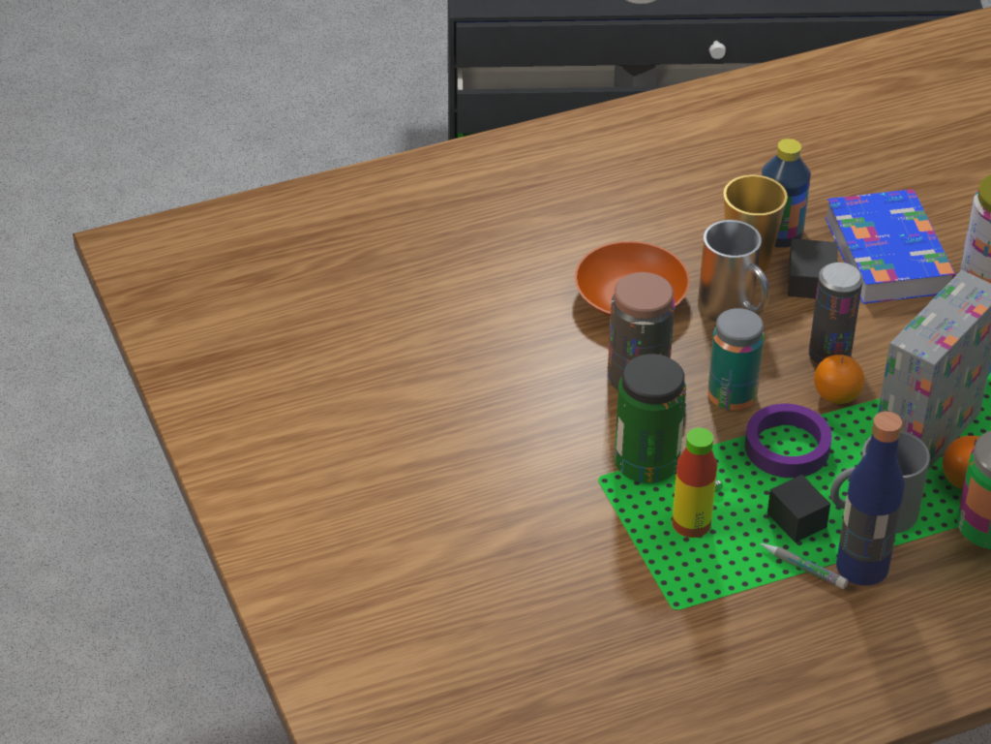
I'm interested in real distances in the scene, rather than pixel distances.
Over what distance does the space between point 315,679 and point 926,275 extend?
0.976 metres

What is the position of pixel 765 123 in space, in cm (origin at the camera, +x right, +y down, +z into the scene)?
(37.6, -34.5, 327.1)

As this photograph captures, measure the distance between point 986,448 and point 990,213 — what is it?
0.410 meters

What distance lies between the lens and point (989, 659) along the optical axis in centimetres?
258.1

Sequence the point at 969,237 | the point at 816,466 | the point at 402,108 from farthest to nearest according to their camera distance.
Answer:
1. the point at 402,108
2. the point at 969,237
3. the point at 816,466

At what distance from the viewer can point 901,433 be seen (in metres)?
2.701

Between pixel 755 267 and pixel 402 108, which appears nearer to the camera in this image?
pixel 755 267

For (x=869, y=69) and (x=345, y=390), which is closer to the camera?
(x=345, y=390)

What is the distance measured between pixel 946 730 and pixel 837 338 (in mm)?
554

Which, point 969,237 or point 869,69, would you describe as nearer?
point 969,237

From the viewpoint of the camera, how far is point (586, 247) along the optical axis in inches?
121.11

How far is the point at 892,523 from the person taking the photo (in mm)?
2595

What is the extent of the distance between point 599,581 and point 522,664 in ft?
0.488

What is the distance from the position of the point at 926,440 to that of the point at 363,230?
31.98 inches

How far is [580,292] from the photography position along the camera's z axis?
2964 millimetres

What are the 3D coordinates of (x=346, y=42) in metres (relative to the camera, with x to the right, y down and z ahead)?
(-0.298, -0.661, 4.725)

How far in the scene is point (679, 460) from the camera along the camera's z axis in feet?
8.692

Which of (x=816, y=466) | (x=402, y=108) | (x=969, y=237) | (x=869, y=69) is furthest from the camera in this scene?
(x=402, y=108)

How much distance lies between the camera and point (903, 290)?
3000 millimetres

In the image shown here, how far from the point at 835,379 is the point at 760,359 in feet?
0.316

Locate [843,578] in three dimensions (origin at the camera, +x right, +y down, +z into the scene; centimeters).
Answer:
(39.1, 23.2, 264.7)

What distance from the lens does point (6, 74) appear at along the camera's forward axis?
4.637 m

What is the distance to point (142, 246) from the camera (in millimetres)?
3069
